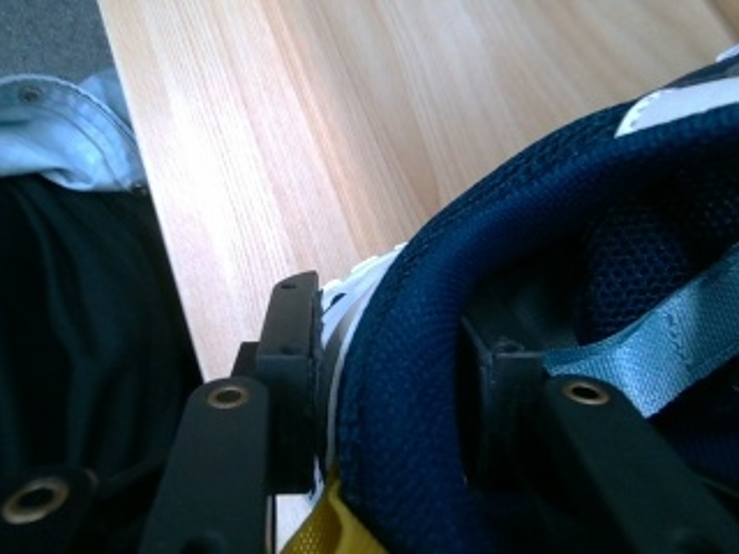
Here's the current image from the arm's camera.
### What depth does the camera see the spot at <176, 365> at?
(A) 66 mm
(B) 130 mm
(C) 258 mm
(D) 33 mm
(C) 258 mm

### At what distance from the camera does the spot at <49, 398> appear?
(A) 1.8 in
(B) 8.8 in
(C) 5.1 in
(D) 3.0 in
(B) 8.8 in

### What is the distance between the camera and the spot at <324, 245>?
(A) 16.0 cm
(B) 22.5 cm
(B) 22.5 cm

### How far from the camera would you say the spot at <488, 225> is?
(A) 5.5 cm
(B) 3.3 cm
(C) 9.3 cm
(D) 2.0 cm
(C) 9.3 cm

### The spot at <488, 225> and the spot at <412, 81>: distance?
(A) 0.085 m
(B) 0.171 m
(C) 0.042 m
(B) 0.171 m

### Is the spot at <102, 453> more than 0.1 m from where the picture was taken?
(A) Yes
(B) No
(A) Yes

